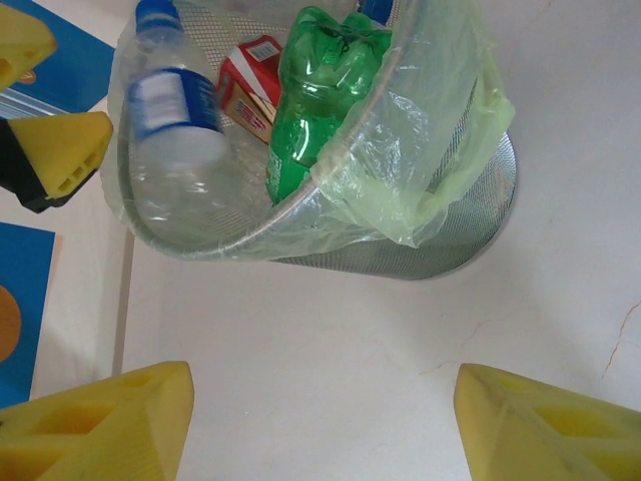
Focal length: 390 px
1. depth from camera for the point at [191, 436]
roughly 0.603 m
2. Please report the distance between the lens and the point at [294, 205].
roughly 0.176 m
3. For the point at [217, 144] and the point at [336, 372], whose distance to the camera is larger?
the point at [336, 372]
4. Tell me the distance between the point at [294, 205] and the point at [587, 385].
roughly 0.305 m
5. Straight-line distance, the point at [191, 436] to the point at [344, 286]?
roughly 0.354 m
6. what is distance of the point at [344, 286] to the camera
roughly 0.489 m
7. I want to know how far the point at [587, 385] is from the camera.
roughly 0.321 m
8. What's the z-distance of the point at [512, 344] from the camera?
roughly 0.361 m
